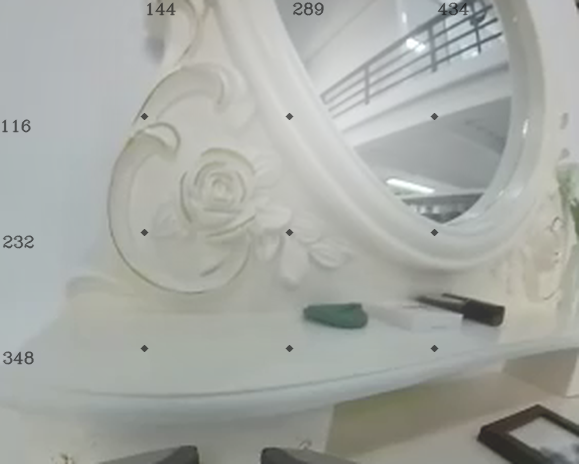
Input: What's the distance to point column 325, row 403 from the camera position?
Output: Around 5.3 in.
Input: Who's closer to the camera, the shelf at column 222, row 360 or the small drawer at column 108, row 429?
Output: The small drawer.
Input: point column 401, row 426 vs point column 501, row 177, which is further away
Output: Point column 501, row 177.
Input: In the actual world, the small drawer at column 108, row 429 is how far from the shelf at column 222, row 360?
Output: Around 2.7 in.
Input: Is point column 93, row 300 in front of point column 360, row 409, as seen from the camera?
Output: Yes.
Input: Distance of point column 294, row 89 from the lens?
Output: Around 9.9 in.
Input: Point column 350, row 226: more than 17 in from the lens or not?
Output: No.
